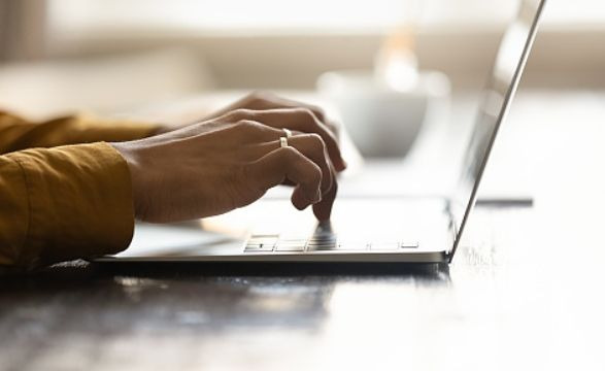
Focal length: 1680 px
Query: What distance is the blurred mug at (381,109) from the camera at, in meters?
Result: 1.524 m
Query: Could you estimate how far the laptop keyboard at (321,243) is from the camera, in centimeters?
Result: 96.1 cm
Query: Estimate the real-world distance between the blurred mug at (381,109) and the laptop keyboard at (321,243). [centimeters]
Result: 57.6 cm
